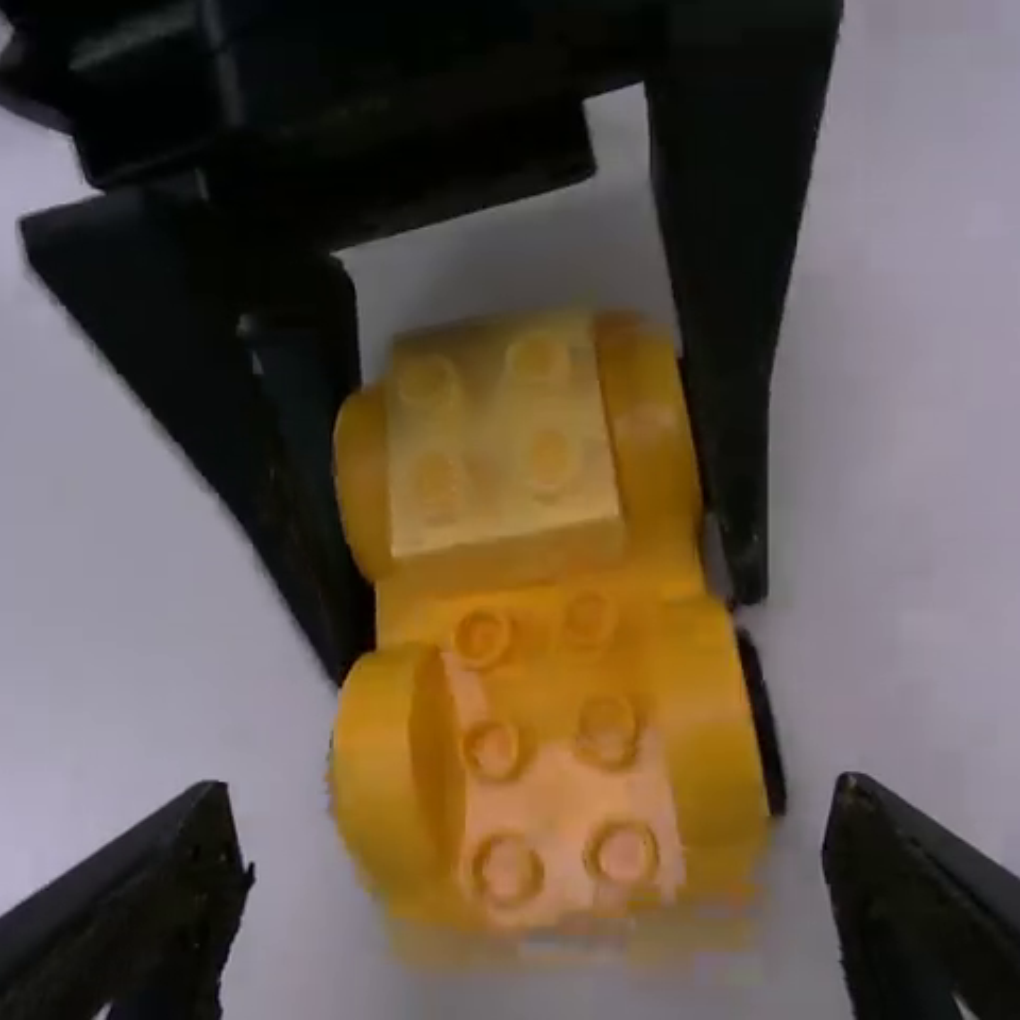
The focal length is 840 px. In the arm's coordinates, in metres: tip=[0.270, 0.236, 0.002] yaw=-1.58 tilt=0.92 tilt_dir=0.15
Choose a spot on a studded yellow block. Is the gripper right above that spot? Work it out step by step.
Studded yellow block: pixel (547, 759)
Going straight down, the gripper lands at: (564, 839)
Error right in the picture ≈ -0.001 m
Error up in the picture ≈ 0.010 m
Picture right, in the arm's axes = (cos(yaw), sin(yaw)) = (cos(-1.58), sin(-1.58)) = (-0.009, -1.000)
Picture up, in the arm's axes = (-sin(yaw), cos(yaw)) = (1.000, -0.009)
Move = error right × picture right + error up × picture up = -0.001 × (-0.009, -1.000) + 0.010 × (1.000, -0.009) = (0.010, 0.001) m
Goal = tip + move = (0.270, 0.236) + (0.010, 0.001) = (0.280, 0.237) m
Length of the move = √(0.010² + 0.001²) = 0.010 m
Lined up (within 0.02 m)? 0.010 < 0.02, so yes
